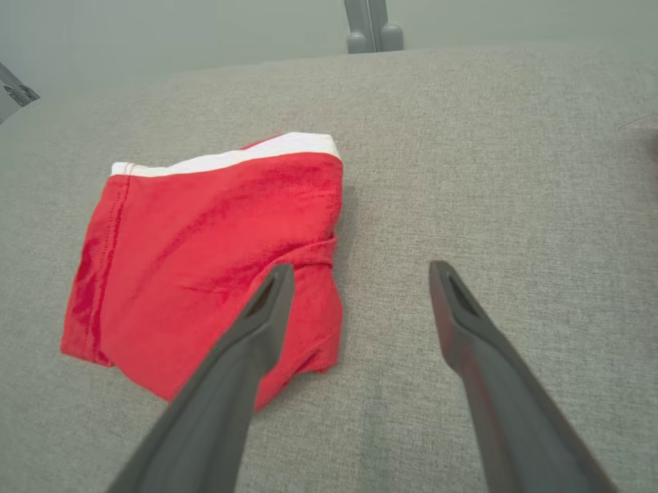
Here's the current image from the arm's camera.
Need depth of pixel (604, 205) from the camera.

Maybe 19.5 centimeters.

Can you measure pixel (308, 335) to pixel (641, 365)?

About 16.6 centimeters apart.

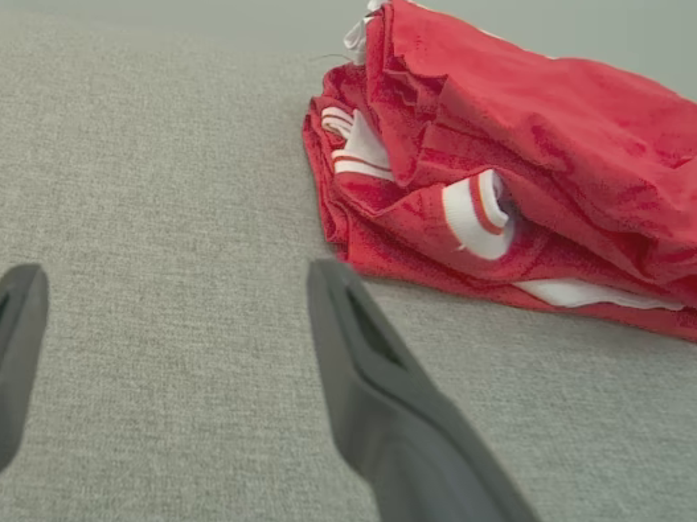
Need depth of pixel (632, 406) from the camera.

Maybe 27.8 centimeters.

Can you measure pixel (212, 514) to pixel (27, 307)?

About 11.8 centimeters apart.

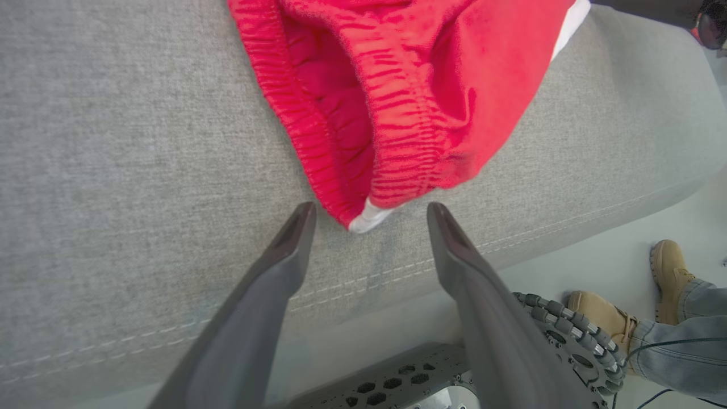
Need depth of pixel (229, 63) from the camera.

Maybe 10.6 centimeters.

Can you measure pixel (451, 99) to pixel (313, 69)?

About 5.7 centimeters apart.

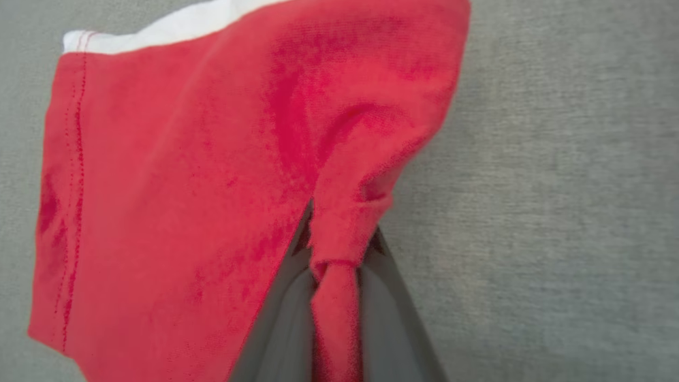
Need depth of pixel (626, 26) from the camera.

Maybe 11.5 centimeters.

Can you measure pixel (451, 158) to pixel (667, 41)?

About 8.2 centimeters apart.

